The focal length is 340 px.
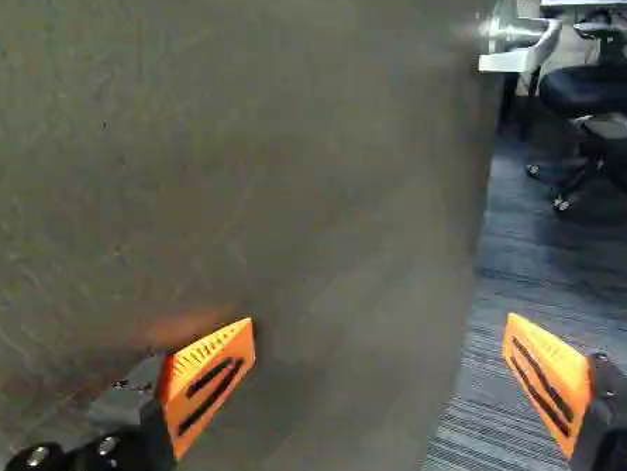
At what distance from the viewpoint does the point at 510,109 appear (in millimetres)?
2341

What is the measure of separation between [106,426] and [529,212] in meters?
1.799

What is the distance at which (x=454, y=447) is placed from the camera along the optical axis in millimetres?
872

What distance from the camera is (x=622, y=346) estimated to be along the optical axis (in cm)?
93.8

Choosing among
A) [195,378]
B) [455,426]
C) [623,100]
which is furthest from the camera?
[623,100]

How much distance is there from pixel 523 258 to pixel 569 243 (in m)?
0.236

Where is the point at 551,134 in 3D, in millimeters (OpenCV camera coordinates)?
(1565, -673, 2007)

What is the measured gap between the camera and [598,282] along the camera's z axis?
1126 millimetres

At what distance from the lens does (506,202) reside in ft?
5.265

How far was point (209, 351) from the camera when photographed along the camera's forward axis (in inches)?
6.16

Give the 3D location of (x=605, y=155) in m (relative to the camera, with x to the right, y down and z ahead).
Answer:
(1.464, -0.408, 1.480)

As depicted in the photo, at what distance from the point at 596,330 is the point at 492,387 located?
0.441 m

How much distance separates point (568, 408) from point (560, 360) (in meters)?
0.019

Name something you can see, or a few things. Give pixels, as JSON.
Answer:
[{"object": "metal handle", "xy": [519, 44]}]

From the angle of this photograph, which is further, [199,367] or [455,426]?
[455,426]

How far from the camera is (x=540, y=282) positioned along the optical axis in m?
1.193

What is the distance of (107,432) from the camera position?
11.6 centimetres

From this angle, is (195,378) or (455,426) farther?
(455,426)
